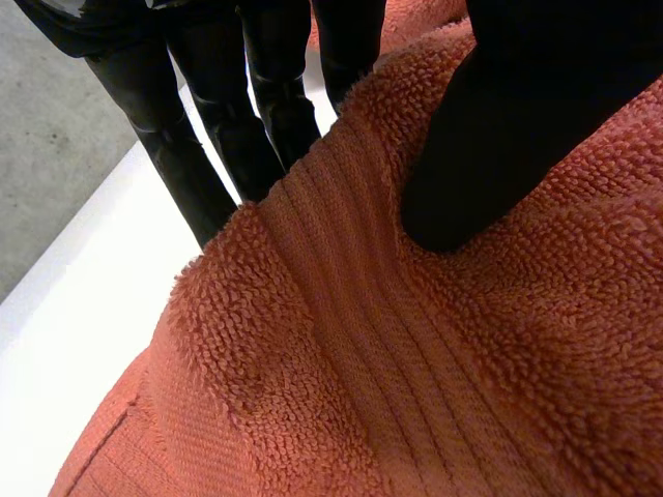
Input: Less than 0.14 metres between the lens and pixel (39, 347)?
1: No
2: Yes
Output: 1
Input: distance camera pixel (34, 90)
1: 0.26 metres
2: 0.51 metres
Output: 2
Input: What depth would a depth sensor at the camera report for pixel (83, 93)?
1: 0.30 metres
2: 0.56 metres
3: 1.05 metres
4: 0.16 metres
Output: 2
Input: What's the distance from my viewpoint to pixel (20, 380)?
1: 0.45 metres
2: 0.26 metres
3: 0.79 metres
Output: 2
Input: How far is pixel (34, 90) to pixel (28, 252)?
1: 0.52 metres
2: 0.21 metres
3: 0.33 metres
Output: 2
